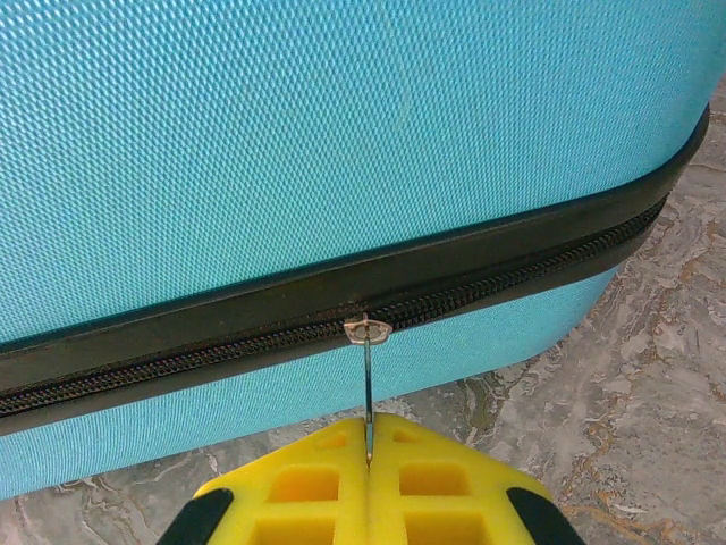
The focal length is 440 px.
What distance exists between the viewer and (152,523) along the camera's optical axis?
200 millimetres

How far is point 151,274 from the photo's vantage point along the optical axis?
92mm

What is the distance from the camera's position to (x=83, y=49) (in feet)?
0.21

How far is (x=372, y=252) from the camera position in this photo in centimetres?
10.4

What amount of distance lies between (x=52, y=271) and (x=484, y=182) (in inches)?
3.53

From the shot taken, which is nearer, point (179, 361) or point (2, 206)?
point (2, 206)

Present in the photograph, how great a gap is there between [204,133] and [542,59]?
60 millimetres

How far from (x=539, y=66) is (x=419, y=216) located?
3.7 cm

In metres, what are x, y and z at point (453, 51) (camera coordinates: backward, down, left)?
(-0.074, -0.037, -0.015)

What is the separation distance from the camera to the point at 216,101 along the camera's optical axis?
0.234 feet

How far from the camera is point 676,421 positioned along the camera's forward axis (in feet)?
0.60

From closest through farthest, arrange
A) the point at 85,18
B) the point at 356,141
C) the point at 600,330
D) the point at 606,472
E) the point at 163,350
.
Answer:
the point at 85,18, the point at 356,141, the point at 163,350, the point at 606,472, the point at 600,330

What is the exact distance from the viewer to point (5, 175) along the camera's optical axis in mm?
71

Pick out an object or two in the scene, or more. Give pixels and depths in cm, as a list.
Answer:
- luggage [340,114]: 7.8 cm

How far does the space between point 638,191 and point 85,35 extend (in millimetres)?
117

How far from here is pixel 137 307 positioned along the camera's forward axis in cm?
9.8

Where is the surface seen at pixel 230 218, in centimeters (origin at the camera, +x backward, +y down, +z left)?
(-8.8, -1.1, 2.7)

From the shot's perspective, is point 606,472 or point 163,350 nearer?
point 163,350
